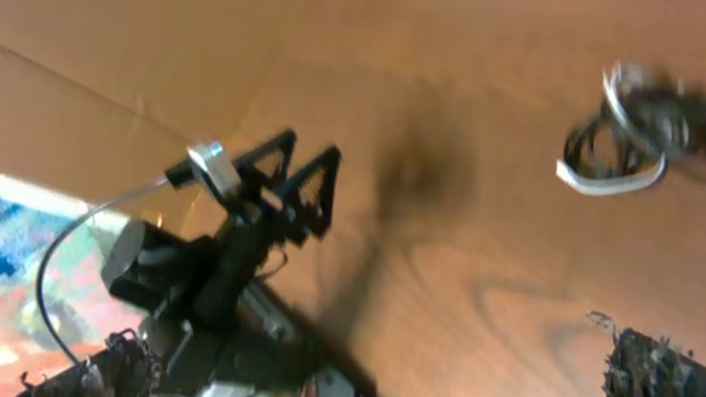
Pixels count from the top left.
**Question:** Camera distance of the spot at (380,390)?
**Answer:** The spot at (380,390) sits about 51.5 cm away.

**Question:** Camera distance of the spot at (131,54)?
**Answer:** The spot at (131,54) sits about 87.9 cm away.

**Question:** Camera distance of the spot at (241,273)?
**Answer:** The spot at (241,273) sits about 44.3 cm away.

**Question:** Camera distance of the spot at (30,288)?
**Answer:** The spot at (30,288) sits about 90.2 cm away.

**Question:** Camera distance of the spot at (234,29)?
**Answer:** The spot at (234,29) sits about 96.9 cm away.

